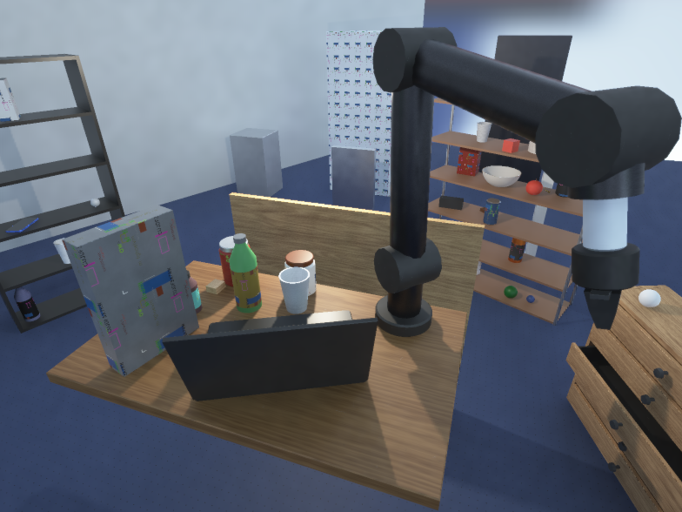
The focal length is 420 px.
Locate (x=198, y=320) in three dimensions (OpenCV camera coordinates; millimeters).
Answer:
(-353, 161, 1030)

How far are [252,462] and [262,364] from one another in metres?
0.840

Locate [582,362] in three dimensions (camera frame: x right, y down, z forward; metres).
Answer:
(0.810, 0.359, 1.393)

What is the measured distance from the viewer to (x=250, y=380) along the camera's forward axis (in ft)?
2.556

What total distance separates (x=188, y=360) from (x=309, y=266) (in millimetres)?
438

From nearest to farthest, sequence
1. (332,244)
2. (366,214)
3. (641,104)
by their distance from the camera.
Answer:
1. (641,104)
2. (366,214)
3. (332,244)

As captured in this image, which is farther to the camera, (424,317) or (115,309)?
(424,317)

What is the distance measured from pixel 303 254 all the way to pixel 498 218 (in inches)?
55.59

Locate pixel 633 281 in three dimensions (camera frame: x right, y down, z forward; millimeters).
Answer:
(356, 31, 504)

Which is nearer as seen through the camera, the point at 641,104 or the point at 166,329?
the point at 641,104

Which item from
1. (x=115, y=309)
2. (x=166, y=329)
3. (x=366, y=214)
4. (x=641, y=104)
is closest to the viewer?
(x=641, y=104)

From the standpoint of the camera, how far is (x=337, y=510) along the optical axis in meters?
1.257

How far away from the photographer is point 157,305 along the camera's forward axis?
0.888 metres

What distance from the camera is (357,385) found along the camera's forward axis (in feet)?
2.762

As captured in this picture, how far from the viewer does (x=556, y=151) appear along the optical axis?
1.628 ft

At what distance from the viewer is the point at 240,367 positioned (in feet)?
2.425

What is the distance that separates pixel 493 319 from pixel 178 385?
162.0 cm

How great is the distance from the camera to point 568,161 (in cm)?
48.5

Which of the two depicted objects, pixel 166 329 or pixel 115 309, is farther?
pixel 166 329

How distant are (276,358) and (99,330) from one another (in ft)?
1.261

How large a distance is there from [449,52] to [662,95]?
302 millimetres

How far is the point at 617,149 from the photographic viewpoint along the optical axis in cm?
43.4

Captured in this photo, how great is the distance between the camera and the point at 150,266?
849mm
